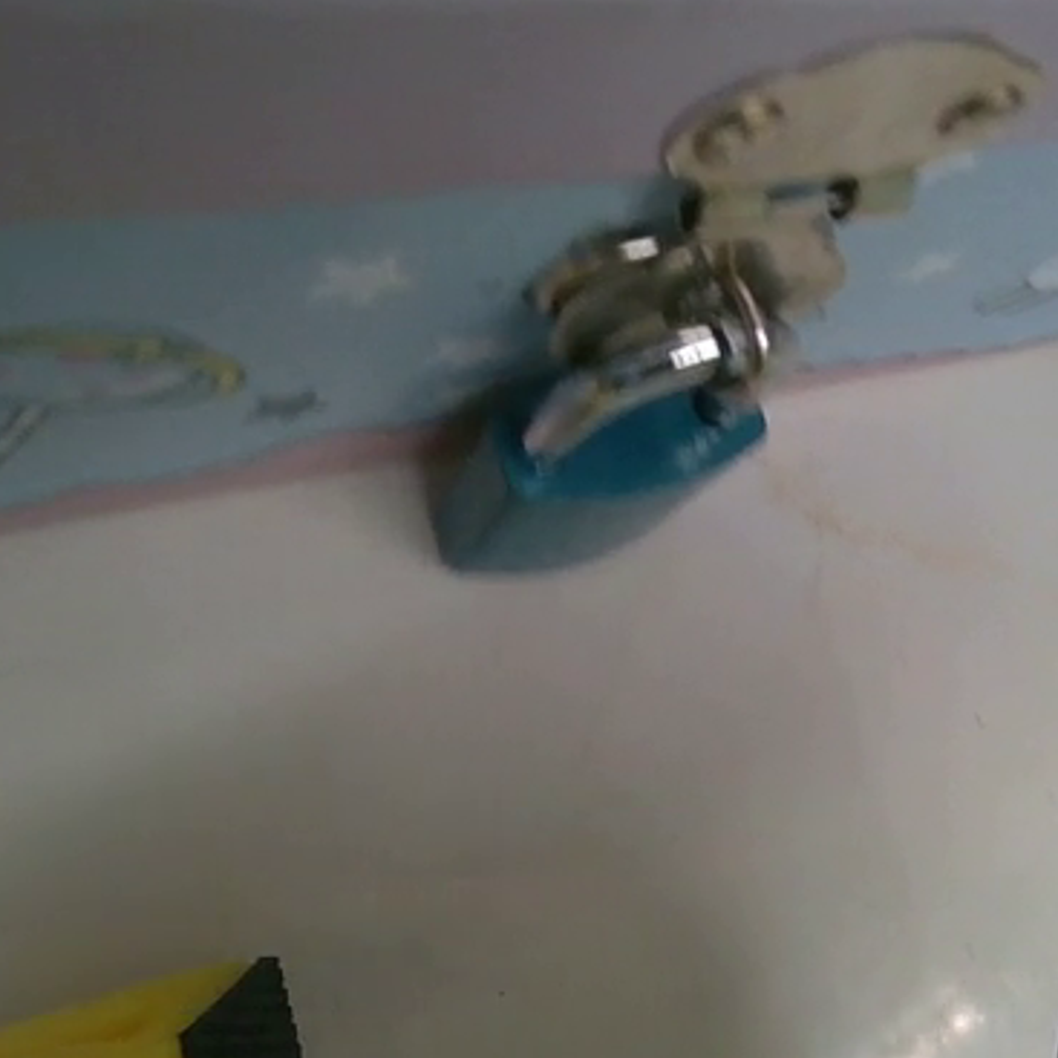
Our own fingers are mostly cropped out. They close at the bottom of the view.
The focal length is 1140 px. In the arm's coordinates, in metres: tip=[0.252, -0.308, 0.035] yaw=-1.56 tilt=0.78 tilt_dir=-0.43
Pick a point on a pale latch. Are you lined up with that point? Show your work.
Pale latch: pixel (863, 116)
Where the gripper would land, going straight down: (602, 1000)
Offset right in the image ≈ -0.007 m (measured in the arm's xy plane; from this camera angle, the point appears right of the landing spot)
Offset up in the image ≈ 0.053 m
Image right, in the arm's axes = (cos(yaw), sin(yaw)) = (cos(-1.56), sin(-1.56)) = (0.011, -1.000)
Image up, in the arm's axes = (-sin(yaw), cos(yaw)) = (1.000, 0.011)
Move = offset right × image right + offset up × image up = -0.007 × (0.011, -1.000) + 0.053 × (1.000, 0.011) = (0.053, 0.008) m
Goal = tip + move = (0.252, -0.308) + (0.053, 0.008) = (0.305, -0.300) m
Length of the move = √(0.053² + 0.008²) = 0.054 m
Lined up (within 0.02 m)? 0.054 ≥ 0.02, so no
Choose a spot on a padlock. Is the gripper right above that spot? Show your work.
Padlock: pixel (592, 462)
Where the gripper would land, going straight down: (602, 1000)
Offset right in the image ≈ -0.011 m
Offset up in the image ≈ 0.045 m
Image right, in the arm's axes = (cos(yaw), sin(yaw)) = (cos(-1.56), sin(-1.56)) = (0.011, -1.000)
Image up, in the arm's axes = (-sin(yaw), cos(yaw)) = (1.000, 0.011)
Move = offset right × image right + offset up × image up = -0.011 × (0.011, -1.000) + 0.045 × (1.000, 0.011) = (0.045, 0.011) m
Goal = tip + move = (0.252, -0.308) + (0.045, 0.011) = (0.297, -0.297) m
Length of the move = √(0.045² + 0.011²) = 0.046 m
Lined up (within 0.02 m)? 0.046 ≥ 0.02, so no
